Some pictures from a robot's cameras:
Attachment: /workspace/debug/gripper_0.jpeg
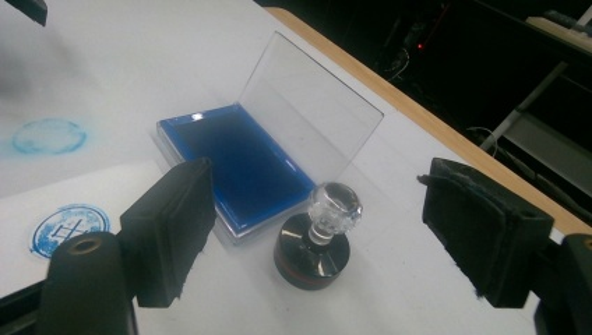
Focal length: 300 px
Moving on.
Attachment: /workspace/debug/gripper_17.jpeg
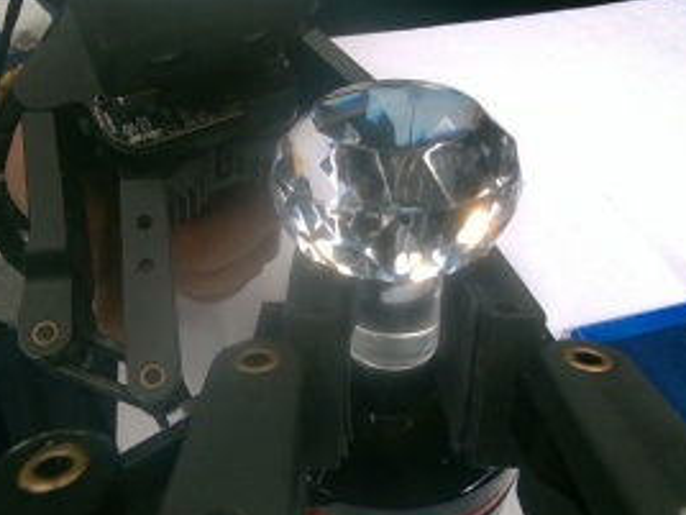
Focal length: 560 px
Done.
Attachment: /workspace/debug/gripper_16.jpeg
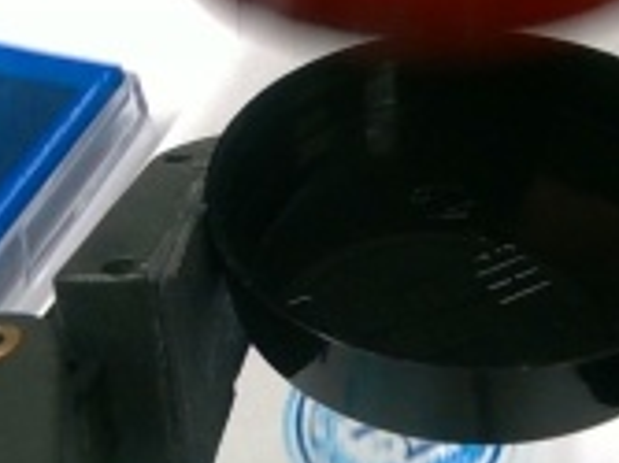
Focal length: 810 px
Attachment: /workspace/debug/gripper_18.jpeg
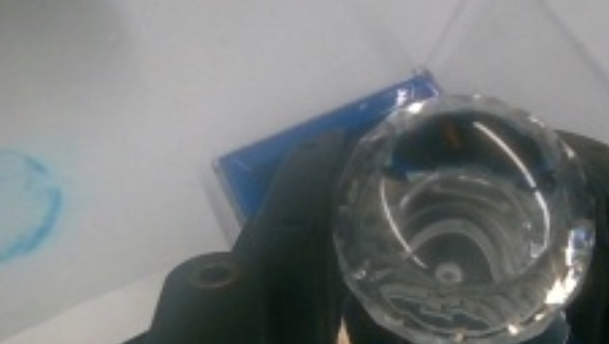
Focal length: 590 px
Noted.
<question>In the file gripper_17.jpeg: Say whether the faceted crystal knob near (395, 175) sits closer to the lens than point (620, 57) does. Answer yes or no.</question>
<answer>yes</answer>
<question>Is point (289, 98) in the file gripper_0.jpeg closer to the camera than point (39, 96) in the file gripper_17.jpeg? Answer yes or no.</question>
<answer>no</answer>
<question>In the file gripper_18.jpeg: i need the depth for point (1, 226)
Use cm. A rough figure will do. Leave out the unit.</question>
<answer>22</answer>
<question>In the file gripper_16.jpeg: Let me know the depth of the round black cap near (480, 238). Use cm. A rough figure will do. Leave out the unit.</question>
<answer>10</answer>
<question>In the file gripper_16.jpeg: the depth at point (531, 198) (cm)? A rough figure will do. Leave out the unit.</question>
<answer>10</answer>
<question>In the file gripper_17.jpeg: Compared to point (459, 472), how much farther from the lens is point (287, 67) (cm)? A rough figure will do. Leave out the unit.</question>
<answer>5</answer>
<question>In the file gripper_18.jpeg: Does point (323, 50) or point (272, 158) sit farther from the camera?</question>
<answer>point (323, 50)</answer>
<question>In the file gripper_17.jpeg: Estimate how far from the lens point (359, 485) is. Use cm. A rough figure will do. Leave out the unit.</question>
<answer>8</answer>
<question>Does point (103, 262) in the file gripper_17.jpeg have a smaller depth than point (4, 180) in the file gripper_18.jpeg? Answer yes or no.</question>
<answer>yes</answer>
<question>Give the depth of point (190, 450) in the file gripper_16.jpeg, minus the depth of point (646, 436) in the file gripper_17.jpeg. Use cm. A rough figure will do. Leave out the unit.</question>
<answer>2</answer>
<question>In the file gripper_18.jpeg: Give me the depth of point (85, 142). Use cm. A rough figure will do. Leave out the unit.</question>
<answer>24</answer>
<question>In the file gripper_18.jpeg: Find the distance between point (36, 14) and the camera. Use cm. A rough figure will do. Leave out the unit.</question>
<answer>27</answer>
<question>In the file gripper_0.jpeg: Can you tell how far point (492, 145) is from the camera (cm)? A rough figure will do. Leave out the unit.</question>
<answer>153</answer>
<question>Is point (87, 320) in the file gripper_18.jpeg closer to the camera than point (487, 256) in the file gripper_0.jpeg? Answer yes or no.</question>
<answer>no</answer>
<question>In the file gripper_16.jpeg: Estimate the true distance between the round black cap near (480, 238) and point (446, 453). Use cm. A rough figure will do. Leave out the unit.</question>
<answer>6</answer>
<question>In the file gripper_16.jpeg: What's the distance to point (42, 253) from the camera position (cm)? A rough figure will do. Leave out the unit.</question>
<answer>18</answer>
